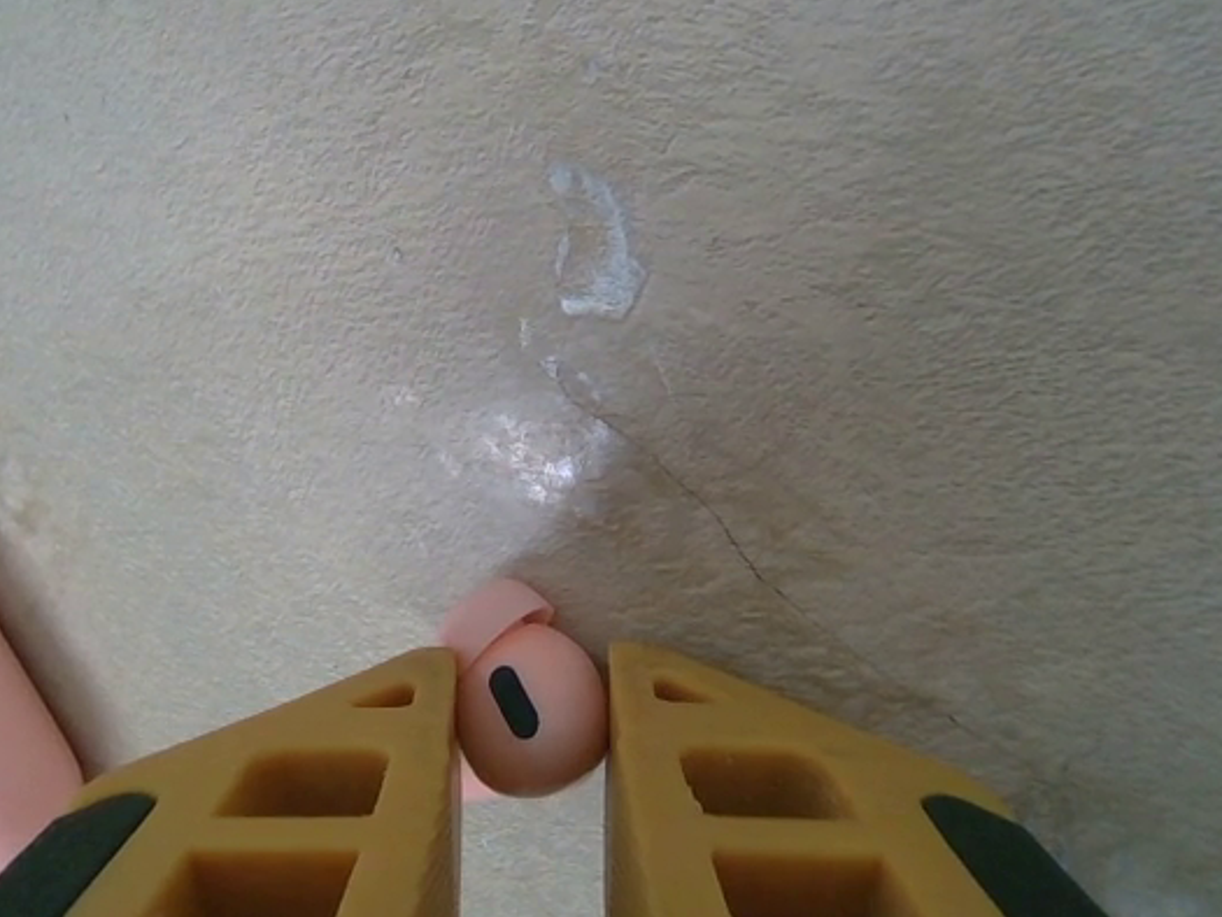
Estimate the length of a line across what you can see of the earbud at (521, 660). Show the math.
True span ~ 2.1 cm
Edges: (510, 581), (542, 795)
Span in pixels = sqrt((542 - 510)**2 + (795 - 581)**2) = 216 px
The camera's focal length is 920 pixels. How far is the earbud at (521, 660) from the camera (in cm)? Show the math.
Distance from the camera = focal length * true span / span in pixels = 920 * 2.1 / 216 = 8.9 cm
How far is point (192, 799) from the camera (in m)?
0.063
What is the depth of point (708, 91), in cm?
7.8
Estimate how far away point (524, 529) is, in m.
0.097
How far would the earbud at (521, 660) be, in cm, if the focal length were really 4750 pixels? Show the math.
Distance from the camera = focal length * true span / span in pixels = 4750 * 2.1 / 216 = 46.2 cm
